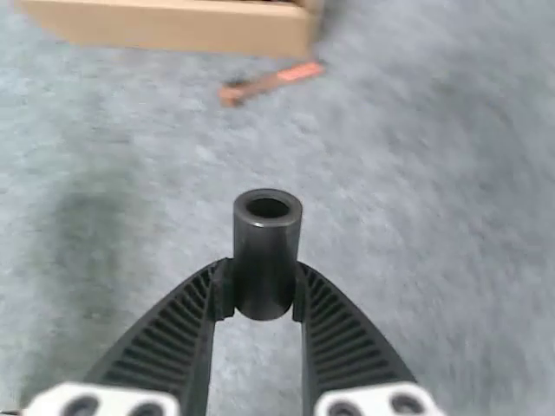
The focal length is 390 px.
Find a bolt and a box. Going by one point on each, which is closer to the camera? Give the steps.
Bolt: pixel (273, 80), depth ~ 27.6 cm
Box: pixel (174, 26), depth ~ 24.9 cm
Comparison: 24.9 < 27.6
Closer to the camera: box
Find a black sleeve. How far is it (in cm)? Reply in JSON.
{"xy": [266, 247], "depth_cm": 10.9}
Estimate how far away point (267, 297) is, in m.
0.12
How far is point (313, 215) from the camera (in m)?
0.28
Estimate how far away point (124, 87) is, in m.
0.29
